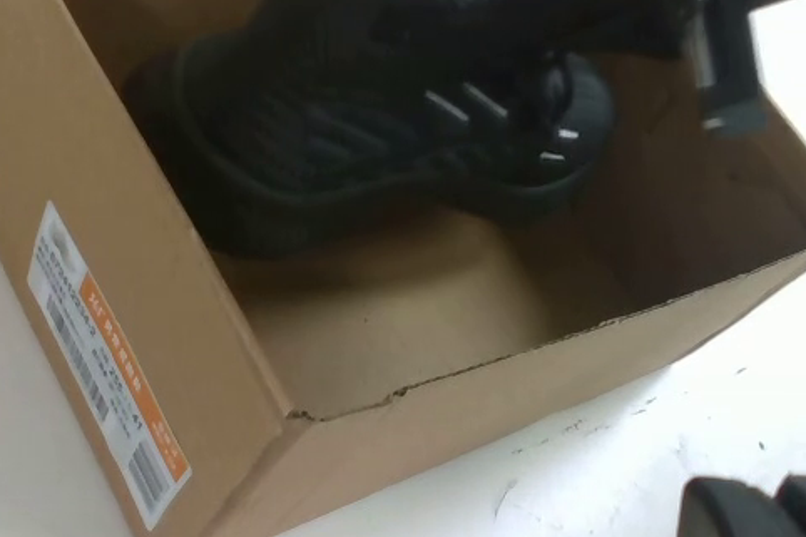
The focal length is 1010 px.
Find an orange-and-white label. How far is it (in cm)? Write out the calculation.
Position in the image: (94, 345)
Endpoints: (39, 230), (170, 500)
Apparent size = √((170 - 39)² + (500 - 230)²) = 300 px
Real size ≈ 10.9 cm
Distance = focal length · real size / apparent size = 1010 · 10.9 / 300 = 36.7 cm
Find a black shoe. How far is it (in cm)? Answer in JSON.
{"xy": [377, 86], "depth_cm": 37.3}
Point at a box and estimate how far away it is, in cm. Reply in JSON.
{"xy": [251, 398], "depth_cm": 27.3}
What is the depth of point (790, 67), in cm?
78.6
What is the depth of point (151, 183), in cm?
28.8
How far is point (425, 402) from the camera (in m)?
0.309
